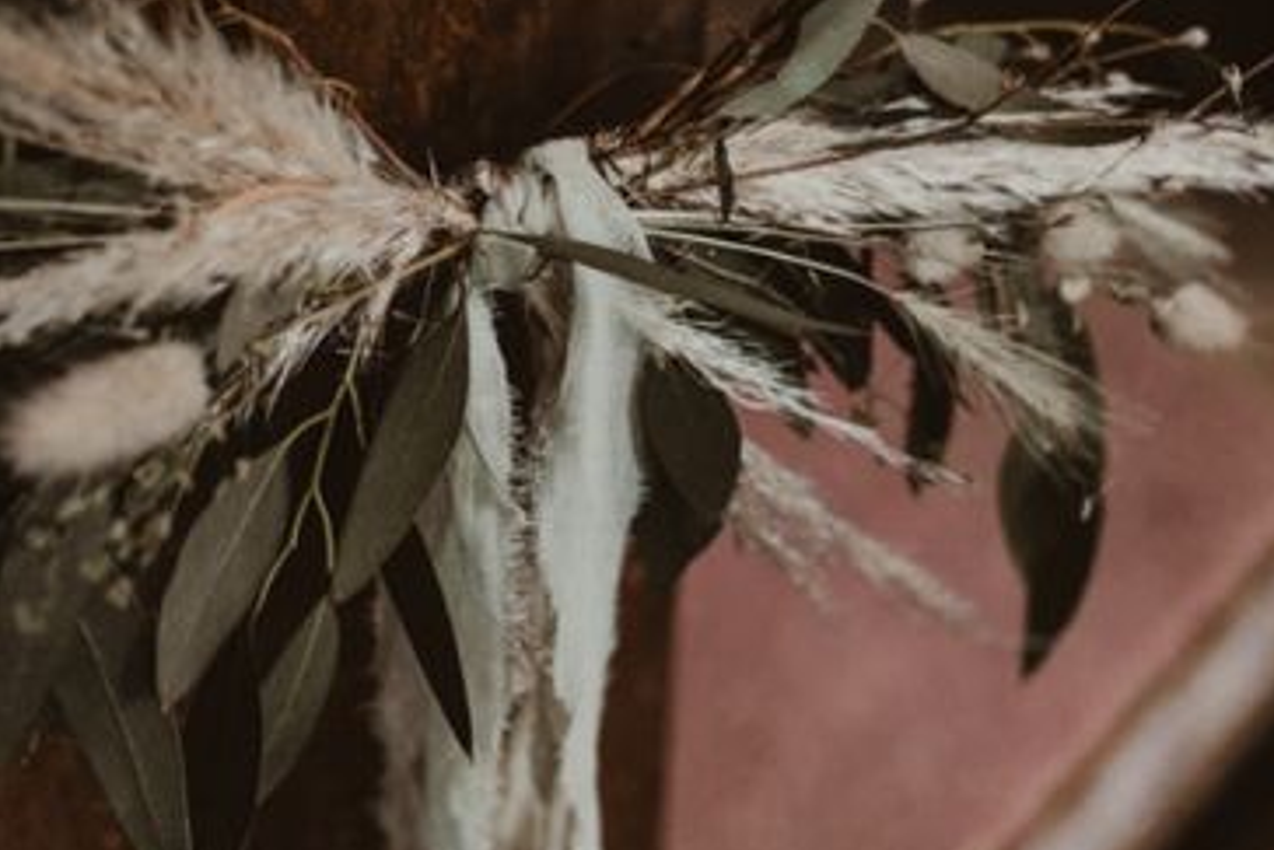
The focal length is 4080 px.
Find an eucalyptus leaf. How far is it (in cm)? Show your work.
Pixel: (1048, 470)
Edges: (1034, 274), (1044, 662)
Span in the image = √((1044 - 1034)² + (662 - 274)²) = 388 px
Real span ≈ 8.3 cm
Distance = focal length · real span / span in the image = 4080 · 8.3 / 388 = 87.3 cm
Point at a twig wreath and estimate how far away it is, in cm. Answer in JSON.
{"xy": [348, 292], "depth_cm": 76.7}
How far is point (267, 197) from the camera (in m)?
0.75
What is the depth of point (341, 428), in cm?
79.3
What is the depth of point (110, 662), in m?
0.77
